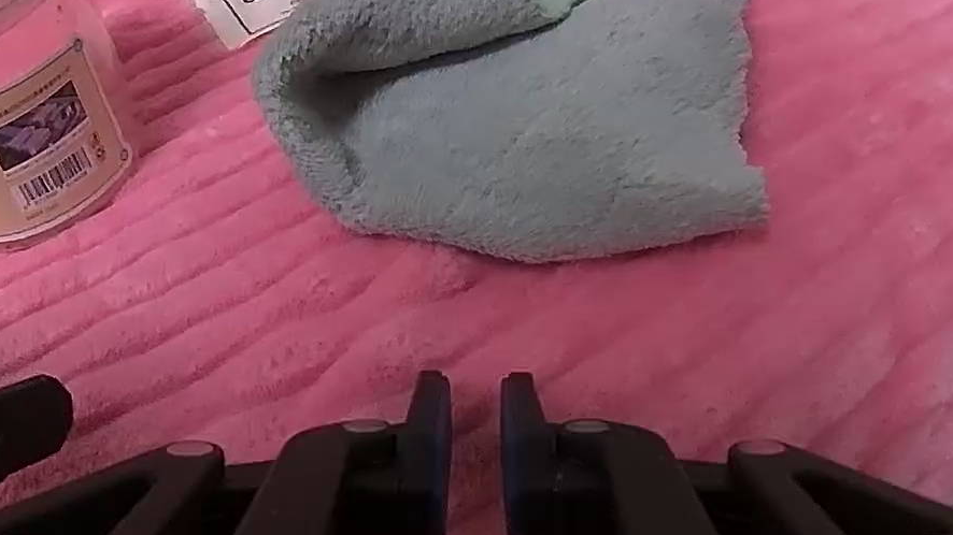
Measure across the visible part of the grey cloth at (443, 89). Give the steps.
Real size ≈ 12.7 cm
Edges: (253, 69), (741, 121)
Size in pixels = √((741 − 253)² + (121 − 69)²) = 491 px
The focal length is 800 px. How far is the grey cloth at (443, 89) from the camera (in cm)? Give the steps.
Distance = focal length × real size ÷ size in pixels = 800 × 12.7 ÷ 491 = 20.7 cm
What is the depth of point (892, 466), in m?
0.155
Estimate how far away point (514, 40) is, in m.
0.206
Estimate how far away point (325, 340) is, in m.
0.187
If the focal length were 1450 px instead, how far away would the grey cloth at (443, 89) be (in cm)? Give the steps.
Distance = focal length × real size ÷ size in pixels = 1450 × 12.7 ÷ 491 = 37.5 cm
